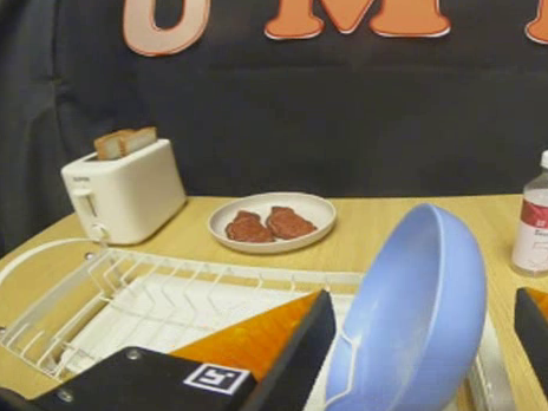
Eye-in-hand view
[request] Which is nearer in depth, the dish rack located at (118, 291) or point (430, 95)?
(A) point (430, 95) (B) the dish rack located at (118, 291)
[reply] B
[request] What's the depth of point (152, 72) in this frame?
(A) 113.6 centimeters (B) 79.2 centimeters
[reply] B
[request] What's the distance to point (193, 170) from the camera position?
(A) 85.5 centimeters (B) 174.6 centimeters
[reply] A
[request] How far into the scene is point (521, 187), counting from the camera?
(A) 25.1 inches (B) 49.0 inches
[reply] A
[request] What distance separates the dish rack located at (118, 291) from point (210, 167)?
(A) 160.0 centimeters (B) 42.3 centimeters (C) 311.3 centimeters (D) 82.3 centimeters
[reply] B
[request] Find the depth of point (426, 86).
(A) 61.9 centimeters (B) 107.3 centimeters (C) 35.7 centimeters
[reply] A
